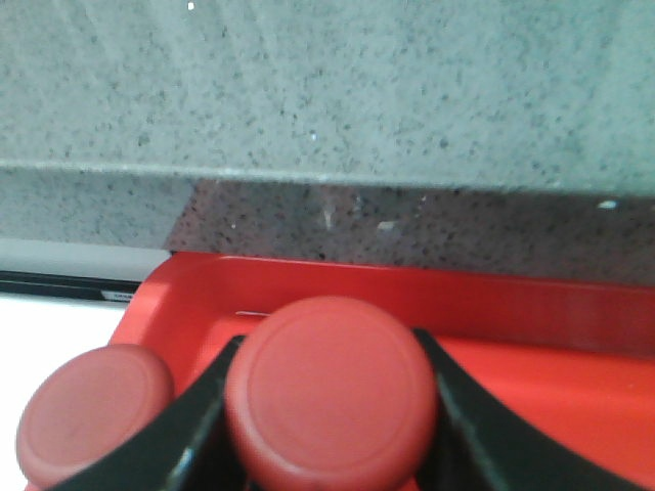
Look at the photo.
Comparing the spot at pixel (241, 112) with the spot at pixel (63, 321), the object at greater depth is the spot at pixel (63, 321).
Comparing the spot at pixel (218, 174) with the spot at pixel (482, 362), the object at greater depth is the spot at pixel (482, 362).
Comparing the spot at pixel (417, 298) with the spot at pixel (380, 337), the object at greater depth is the spot at pixel (417, 298).
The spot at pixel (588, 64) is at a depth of 7.1in.
